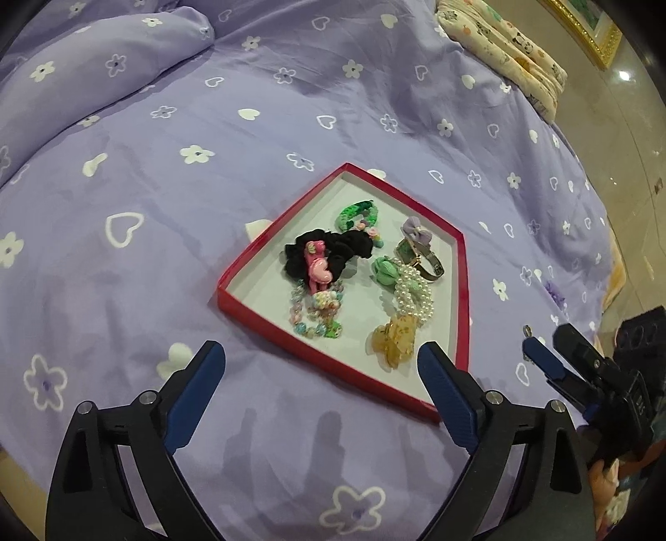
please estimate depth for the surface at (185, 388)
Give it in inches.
Around 2.9 in.
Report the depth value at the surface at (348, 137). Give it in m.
That's 0.415 m.
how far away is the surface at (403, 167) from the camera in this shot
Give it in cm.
43.5 cm, roughly.
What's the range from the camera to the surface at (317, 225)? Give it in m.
Its depth is about 0.280 m.
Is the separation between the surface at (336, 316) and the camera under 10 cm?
No
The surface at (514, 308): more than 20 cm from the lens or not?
Yes
